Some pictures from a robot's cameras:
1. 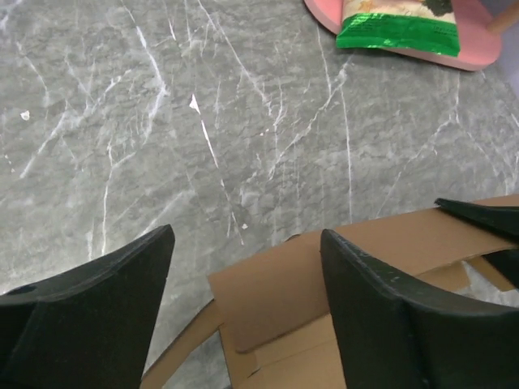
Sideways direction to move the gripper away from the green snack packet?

left

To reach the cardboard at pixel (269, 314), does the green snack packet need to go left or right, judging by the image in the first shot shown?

left

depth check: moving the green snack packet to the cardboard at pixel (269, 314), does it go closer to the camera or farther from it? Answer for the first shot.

closer

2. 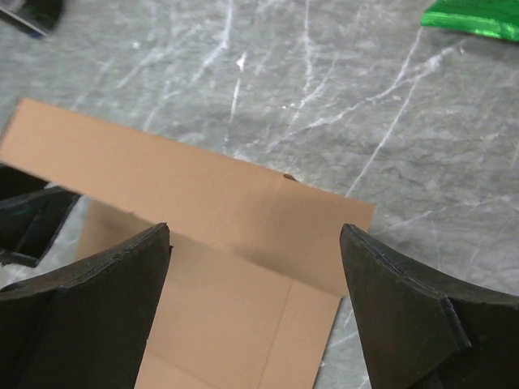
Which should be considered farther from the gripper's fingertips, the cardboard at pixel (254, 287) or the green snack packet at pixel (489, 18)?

green snack packet

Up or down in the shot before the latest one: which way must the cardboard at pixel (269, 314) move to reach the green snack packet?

up

